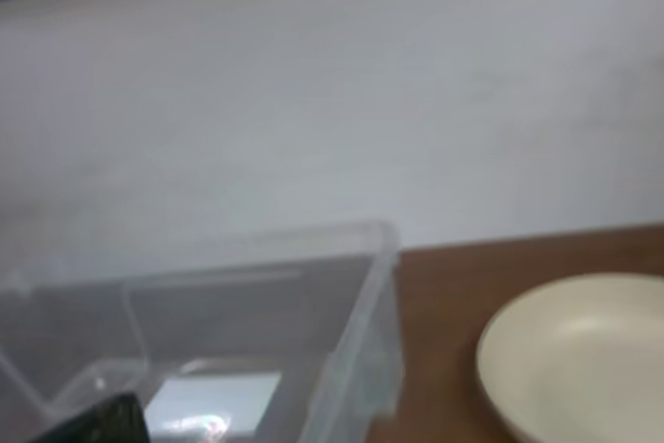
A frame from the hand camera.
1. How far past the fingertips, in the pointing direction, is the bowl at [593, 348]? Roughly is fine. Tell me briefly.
30 centimetres or so.
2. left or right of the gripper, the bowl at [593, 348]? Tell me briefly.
I'm going with right.
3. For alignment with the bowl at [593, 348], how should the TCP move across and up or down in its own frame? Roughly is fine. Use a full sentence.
Move the gripper 17 centimetres to the right and 21 centimetres down.
